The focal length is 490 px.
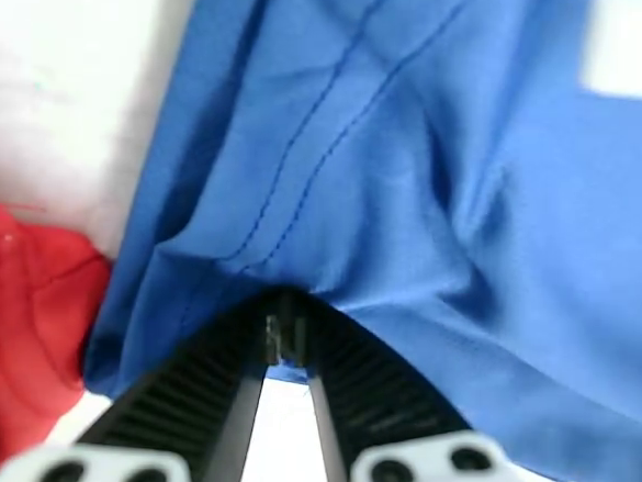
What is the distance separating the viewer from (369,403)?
8.8 cm

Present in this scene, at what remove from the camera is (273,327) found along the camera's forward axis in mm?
115

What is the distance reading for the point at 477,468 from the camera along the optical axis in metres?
0.075

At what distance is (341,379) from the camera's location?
0.093 m

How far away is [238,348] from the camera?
10.4 cm

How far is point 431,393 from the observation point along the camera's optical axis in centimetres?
9.0

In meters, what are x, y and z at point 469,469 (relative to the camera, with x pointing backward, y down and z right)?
(-0.076, 0.034, 0.022)

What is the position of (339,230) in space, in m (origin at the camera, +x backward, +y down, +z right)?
(-0.117, -0.003, 0.004)

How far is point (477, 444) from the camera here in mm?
77

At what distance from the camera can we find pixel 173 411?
8.7cm

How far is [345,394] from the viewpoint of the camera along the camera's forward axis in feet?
0.294

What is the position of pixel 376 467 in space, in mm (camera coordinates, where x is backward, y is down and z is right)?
(-74, 33, 8)
